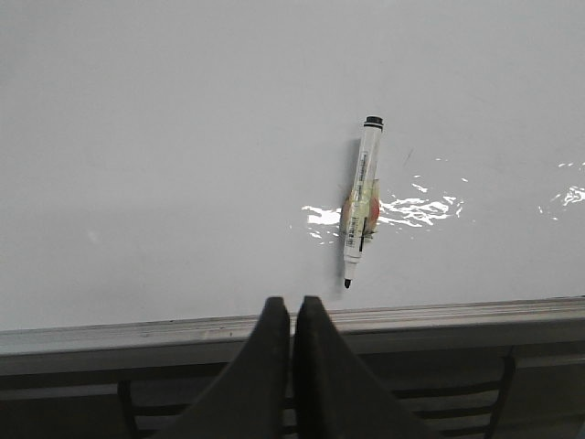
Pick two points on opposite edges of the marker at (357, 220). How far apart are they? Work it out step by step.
Actual size ≈ 13.3 cm
Edges: (349, 285), (371, 116)
Size in pixels = sqrt((371 - 349)^2 + (285 - 116)^2) = 170 px
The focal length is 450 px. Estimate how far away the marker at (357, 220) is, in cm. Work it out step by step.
Depth = focal length * actual size / size in pixels = 450 * 13.3 / 170 = 35.2 cm
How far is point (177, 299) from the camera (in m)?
0.368
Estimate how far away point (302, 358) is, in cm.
9.5
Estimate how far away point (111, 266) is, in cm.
36.6
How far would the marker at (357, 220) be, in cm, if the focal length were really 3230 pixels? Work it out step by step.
Depth = focal length * actual size / size in pixels = 3230 * 13.3 / 170 = 252.7 cm
